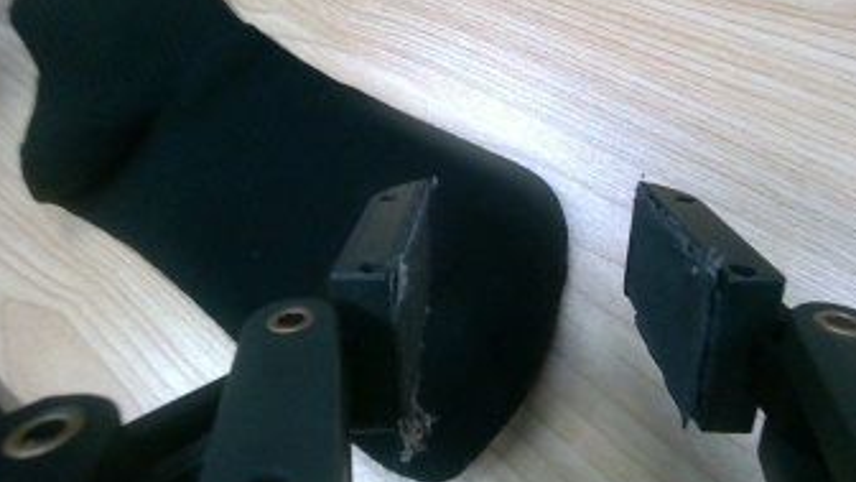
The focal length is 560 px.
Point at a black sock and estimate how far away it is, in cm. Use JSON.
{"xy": [199, 146], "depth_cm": 18.4}
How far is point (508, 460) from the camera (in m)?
0.13
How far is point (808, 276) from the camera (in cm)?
13.1
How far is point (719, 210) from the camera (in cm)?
14.2
